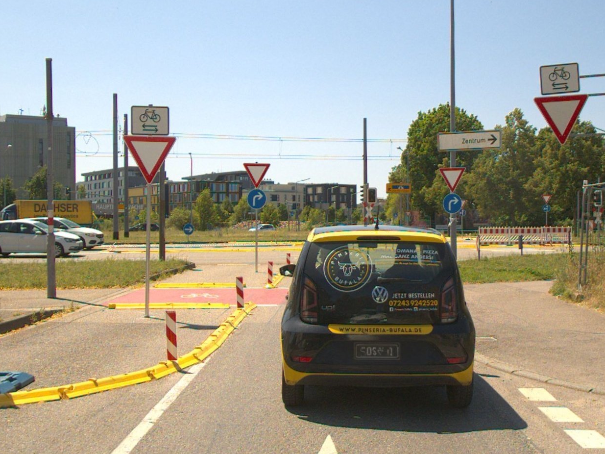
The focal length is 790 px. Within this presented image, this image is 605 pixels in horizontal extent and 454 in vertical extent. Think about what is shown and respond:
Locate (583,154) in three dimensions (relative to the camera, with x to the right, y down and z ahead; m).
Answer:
(28.00, -6.90, 77.79)

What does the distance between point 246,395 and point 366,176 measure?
178 feet

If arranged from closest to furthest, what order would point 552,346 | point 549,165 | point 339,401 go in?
point 339,401, point 552,346, point 549,165

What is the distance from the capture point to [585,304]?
12820mm

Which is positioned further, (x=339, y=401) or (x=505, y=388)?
(x=505, y=388)

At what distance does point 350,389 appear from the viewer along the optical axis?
6.19m

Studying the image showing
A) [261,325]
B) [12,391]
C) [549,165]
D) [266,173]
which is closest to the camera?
[12,391]

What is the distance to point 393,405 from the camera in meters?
6.44

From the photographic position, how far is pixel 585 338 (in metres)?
9.52

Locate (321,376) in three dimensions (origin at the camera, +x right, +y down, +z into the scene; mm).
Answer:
(144, 1086, 6027)

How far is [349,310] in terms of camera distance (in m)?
6.08

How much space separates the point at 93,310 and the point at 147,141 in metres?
3.05

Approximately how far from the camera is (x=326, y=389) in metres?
6.03

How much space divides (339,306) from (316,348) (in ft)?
1.18

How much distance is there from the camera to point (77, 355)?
923 cm

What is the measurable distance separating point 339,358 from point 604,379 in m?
3.09

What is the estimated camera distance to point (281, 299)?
52.0 feet

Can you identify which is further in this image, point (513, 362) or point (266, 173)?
point (266, 173)

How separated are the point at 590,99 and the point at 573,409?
7.36 m

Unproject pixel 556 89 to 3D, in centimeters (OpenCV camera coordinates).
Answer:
(412, -212, 1266)

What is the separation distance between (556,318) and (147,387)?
6.34 metres

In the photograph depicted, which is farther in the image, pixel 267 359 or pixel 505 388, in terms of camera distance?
pixel 267 359

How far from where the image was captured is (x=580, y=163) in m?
76.9
